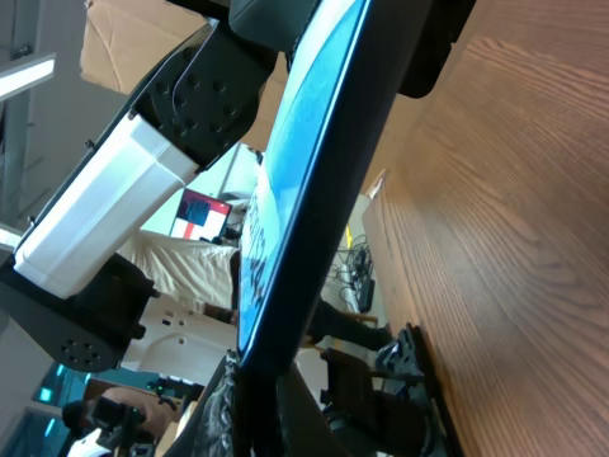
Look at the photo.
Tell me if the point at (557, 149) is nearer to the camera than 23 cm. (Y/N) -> N
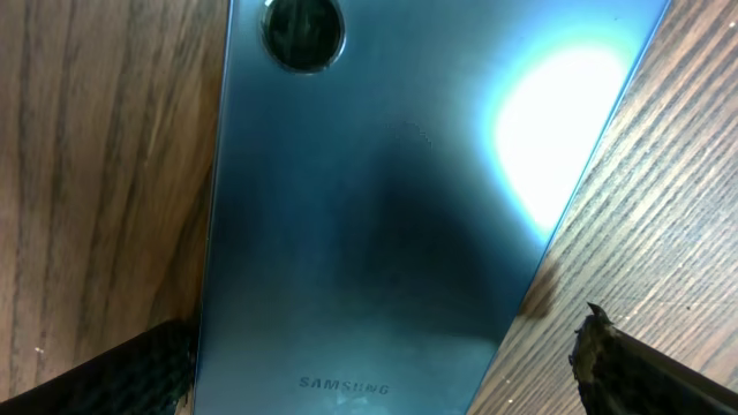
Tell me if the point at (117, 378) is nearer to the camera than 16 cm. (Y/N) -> Y
